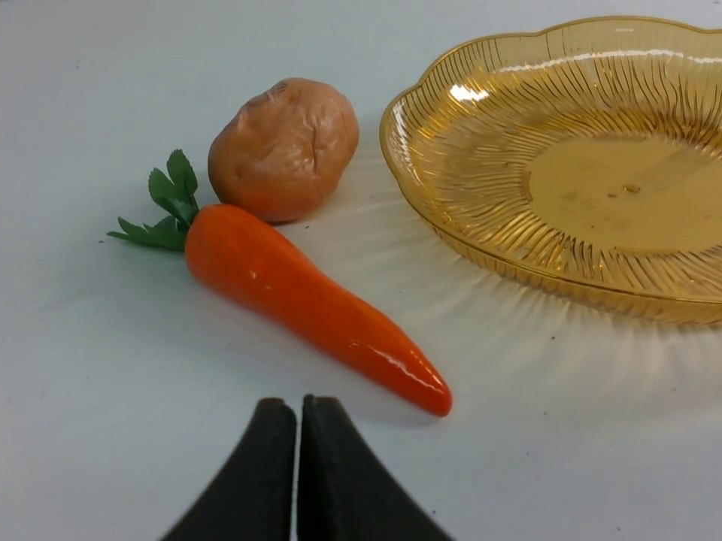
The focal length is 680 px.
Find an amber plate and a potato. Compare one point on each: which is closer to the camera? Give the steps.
Amber plate: pixel (571, 134), depth ≈ 38.4 cm
Potato: pixel (283, 147), depth ≈ 32.2 cm
Comparison: 32.2 < 38.4
Answer: potato
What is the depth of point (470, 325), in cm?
29.0
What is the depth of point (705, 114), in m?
0.37
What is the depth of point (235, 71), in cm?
50.6
